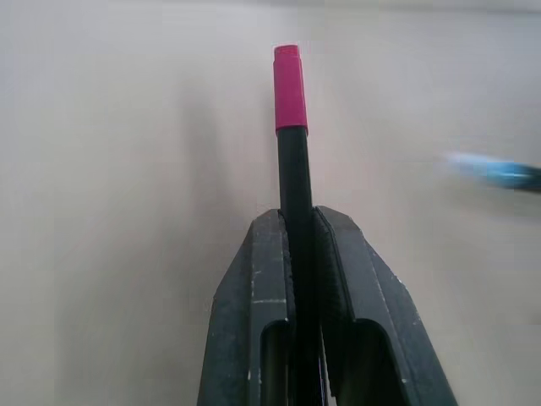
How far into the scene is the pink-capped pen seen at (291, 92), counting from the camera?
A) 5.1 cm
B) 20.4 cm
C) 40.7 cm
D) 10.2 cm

D

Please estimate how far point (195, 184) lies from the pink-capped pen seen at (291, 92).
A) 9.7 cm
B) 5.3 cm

B

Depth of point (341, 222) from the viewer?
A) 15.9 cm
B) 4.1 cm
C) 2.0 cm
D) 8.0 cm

D

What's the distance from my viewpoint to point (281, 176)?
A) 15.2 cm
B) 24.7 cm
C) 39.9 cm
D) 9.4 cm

D

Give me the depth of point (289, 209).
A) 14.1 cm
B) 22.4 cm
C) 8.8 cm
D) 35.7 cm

C

